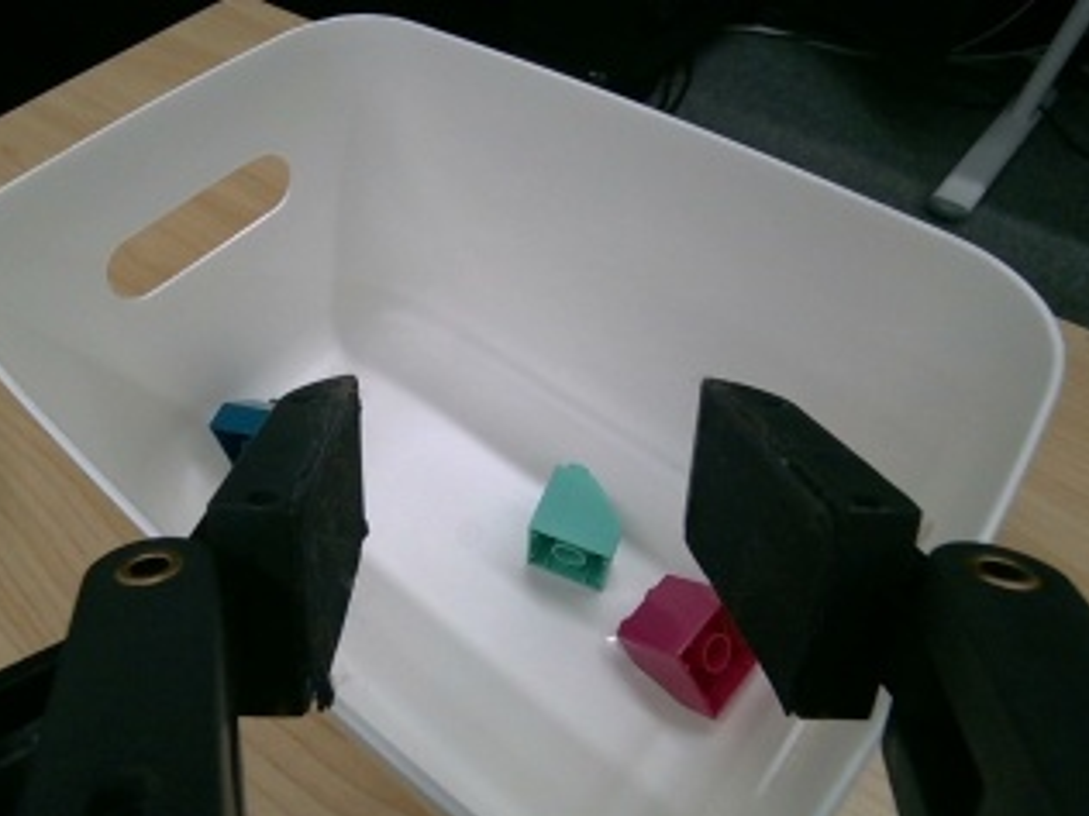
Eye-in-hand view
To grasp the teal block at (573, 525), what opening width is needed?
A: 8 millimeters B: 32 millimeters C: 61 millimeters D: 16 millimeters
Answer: B
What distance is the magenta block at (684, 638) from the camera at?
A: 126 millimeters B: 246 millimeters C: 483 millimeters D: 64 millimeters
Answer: B
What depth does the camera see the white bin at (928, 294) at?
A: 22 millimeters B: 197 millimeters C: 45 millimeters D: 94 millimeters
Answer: B
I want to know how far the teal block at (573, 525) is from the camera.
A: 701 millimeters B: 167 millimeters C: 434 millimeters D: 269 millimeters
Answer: D
